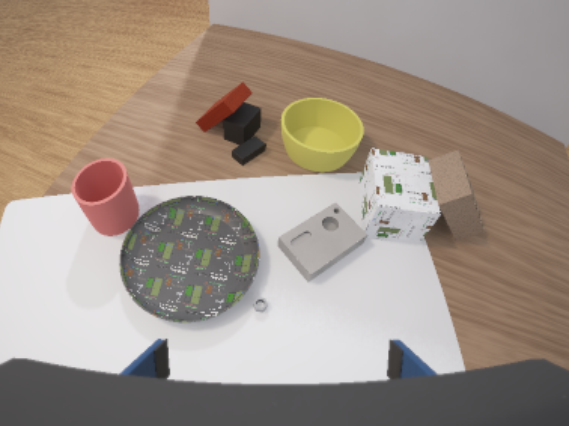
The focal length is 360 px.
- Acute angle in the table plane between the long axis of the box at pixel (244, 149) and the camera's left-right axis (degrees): 46 degrees
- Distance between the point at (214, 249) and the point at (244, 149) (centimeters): 17 cm
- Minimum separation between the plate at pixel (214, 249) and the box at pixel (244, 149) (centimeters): 9 cm
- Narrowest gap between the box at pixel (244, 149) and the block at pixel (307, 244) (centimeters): 15 cm
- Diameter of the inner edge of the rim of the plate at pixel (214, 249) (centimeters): 18 cm
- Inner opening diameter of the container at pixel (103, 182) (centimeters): 7 cm
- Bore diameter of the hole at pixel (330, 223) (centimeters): 2 cm
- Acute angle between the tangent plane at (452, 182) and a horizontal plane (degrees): 41 degrees
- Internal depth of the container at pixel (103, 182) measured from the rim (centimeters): 7 cm
